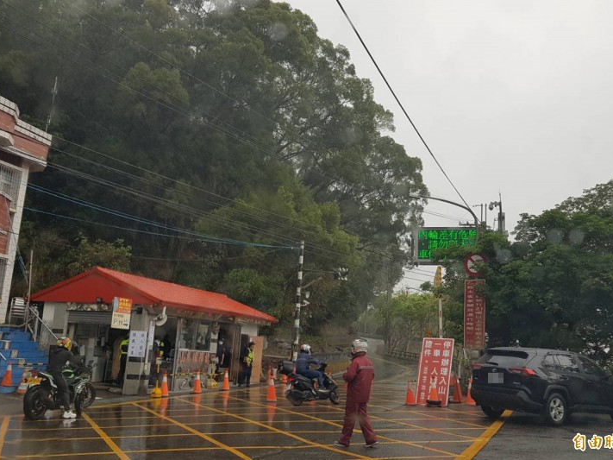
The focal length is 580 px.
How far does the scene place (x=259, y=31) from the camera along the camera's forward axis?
39086 mm

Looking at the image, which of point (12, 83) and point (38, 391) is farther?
point (12, 83)

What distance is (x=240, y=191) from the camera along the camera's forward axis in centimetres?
3774

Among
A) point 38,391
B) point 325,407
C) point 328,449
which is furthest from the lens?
point 325,407

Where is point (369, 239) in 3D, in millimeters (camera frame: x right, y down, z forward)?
(5280, 794, 48356)

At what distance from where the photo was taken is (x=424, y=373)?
16.9 metres

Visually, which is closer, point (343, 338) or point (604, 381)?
point (604, 381)

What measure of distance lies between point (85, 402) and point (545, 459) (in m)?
9.83

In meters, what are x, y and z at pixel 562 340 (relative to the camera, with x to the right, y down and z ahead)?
(7.81, 3.37, 17.60)

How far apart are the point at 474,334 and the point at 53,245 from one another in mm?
21835

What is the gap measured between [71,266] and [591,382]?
22300 millimetres

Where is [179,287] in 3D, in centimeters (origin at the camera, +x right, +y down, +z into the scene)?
(-504, 230, 2289)

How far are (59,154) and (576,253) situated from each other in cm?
2781

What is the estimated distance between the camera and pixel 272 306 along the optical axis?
31.9 m

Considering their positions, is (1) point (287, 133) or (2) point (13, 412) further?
(1) point (287, 133)

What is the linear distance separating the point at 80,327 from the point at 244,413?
8.75 metres

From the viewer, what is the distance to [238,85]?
36.8m

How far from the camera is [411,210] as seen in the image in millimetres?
49583

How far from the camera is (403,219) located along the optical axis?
49050 millimetres

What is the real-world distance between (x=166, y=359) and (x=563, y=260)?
13.3 meters

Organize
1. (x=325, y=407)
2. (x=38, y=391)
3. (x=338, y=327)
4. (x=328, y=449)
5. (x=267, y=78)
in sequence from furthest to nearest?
(x=338, y=327)
(x=267, y=78)
(x=325, y=407)
(x=38, y=391)
(x=328, y=449)

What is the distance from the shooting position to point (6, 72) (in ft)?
96.7

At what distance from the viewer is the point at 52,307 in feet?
63.6
